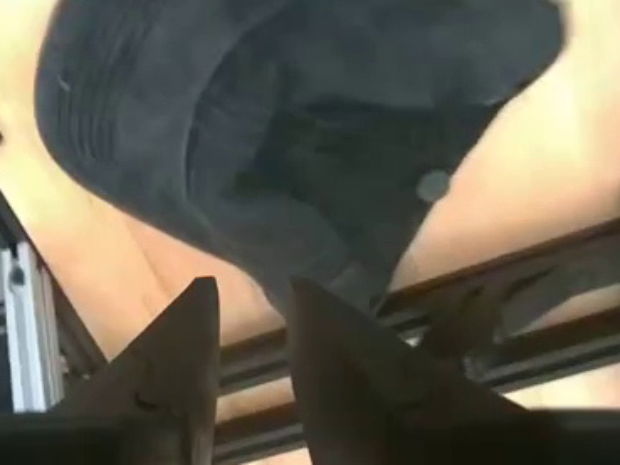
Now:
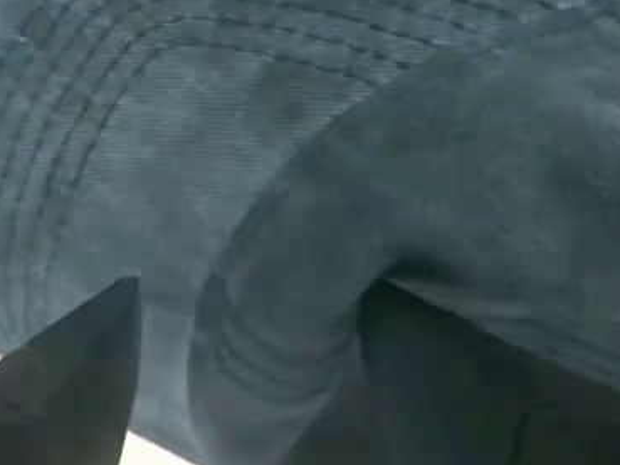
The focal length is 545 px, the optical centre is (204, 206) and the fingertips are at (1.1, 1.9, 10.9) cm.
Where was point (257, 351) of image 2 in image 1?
[234, 118]
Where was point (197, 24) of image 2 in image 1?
out of view
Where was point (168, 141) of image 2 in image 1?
[185, 28]
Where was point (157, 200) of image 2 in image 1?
[178, 57]
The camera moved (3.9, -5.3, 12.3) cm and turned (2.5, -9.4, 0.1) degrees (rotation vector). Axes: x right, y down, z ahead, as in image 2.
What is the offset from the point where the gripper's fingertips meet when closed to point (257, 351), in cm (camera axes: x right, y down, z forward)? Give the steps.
In image 1: (234, 118)
Lens distortion: small
Corrected for the turn = (234, 118) rotated by (-2.5, 9.4, -0.1) degrees = (325, 140)
Parallax in y = 140 - 351 = -211 px
Pixels from centre = 140 - 206 = -66 px
Depth = (focal length * move down - pixels from centre * move ahead) / parallax = (545 * (-5.3) - (-66) * 12.3) / (-211) = (-2888.5 - (-811.8)) / (-211) = -2076.7 / (-211) = 9.8 cm
Right of the camera = (x - centre x) * depth / focal length = (257 - 204) * 9.8 / 545 = 1.0 cm
Down from the camera = (y - centre y) * depth / focal length = (351 - 206) * 9.8 / 545 = 2.6 cm
Offset = (right, down, depth) - fingertips = (1.0, 2.6, 9.8) - (1.1, 1.9, 10.9) = (-0.1, 0.7, -1.1) cm
Between the fingers? yes
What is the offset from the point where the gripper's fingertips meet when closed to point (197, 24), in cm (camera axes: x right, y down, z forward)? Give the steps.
In image 1: out of view, so can't triangulate
Estimated depth ≈ 10.2 cm
Right of the camera = (x - centre x) * depth / focal length = (197 - 204) * 10.2 / 545 = -0.1 cm
Down from the camera = (y - centre y) * depth / focal length = (24 - 206) * 10.2 / 545 = -3.4 cm
Offset = (right, down, depth) - fingertips = (-0.1, -3.4, 10.2) - (1.1, 1.9, 10.9) = (-1.2, -5.3, -0.7) cm
Between the fingers? no
